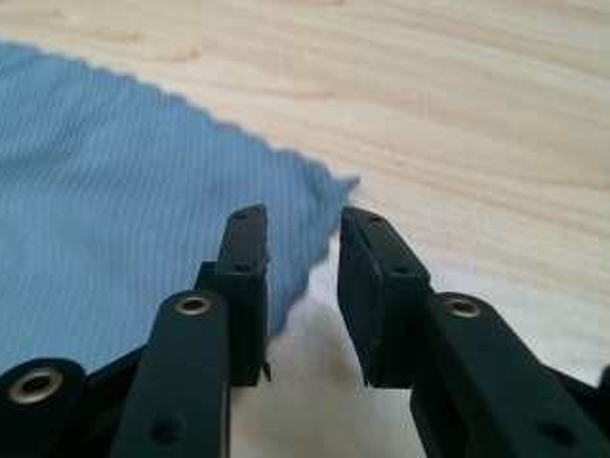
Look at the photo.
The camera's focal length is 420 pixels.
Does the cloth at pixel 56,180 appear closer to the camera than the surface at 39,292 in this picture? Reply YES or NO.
NO

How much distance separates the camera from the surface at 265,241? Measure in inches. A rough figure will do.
4 in

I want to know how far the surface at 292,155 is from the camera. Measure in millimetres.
155 mm

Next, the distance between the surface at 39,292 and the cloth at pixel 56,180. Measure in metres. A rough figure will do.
0.05 m

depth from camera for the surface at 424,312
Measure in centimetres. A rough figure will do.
8 cm

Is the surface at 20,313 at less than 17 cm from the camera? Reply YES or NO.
YES

